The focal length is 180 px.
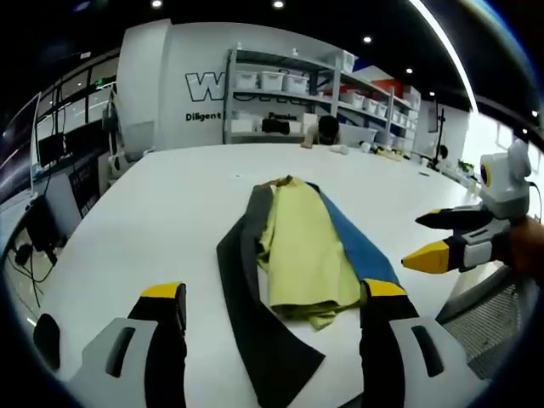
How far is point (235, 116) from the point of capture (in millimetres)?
2114

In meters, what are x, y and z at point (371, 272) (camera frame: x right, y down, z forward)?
(0.138, 0.099, 0.223)

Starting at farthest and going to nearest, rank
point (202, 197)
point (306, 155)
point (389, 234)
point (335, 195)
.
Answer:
1. point (306, 155)
2. point (335, 195)
3. point (202, 197)
4. point (389, 234)

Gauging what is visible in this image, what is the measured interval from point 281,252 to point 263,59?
103.85 inches

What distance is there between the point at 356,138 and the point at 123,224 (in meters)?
1.72

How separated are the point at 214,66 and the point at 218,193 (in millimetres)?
2538

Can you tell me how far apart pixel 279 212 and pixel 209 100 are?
252.9 centimetres

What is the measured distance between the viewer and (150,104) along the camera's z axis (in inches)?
62.77

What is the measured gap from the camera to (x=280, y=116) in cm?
268.1

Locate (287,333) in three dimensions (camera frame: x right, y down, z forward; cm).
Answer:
(1.3, 14.2, 16.0)

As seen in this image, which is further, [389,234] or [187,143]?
[187,143]

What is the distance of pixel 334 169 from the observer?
732mm

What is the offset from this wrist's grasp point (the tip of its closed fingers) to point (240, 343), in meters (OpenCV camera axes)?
(-0.035, 0.096, 0.020)

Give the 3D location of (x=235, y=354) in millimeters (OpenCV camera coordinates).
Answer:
(-41, 154, 133)

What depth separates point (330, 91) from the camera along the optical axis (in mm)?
2403

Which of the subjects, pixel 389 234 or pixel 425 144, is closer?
pixel 389 234

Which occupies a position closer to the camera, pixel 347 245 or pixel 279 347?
pixel 279 347

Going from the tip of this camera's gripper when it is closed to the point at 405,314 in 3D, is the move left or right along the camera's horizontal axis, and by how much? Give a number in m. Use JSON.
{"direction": "right", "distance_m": 0.066}

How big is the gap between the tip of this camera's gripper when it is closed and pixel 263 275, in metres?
0.12

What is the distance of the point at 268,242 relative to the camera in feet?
0.91

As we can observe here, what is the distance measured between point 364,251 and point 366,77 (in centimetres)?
432.9

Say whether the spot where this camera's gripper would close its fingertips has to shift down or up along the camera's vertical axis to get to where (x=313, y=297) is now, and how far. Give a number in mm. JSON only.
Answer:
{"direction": "down", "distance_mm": 53}

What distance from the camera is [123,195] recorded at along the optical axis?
39.8cm

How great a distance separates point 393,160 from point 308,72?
228.0cm

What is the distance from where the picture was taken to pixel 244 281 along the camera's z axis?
0.21m

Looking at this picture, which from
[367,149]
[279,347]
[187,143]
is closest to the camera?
[279,347]

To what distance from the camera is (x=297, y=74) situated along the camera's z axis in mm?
2420
